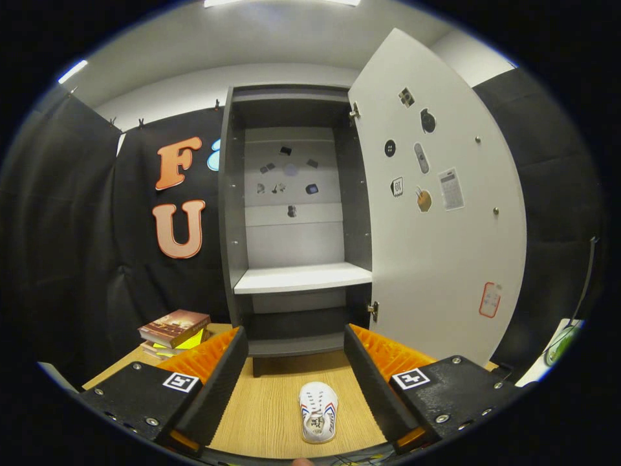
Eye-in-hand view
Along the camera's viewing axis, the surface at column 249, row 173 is 70 cm out.
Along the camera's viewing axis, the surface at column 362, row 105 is 42 cm out.
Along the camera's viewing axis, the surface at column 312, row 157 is 75 cm out.
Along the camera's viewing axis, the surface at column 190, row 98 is 90 cm out.
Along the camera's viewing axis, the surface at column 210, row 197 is 85 cm out.
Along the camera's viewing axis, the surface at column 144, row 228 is 81 cm out.
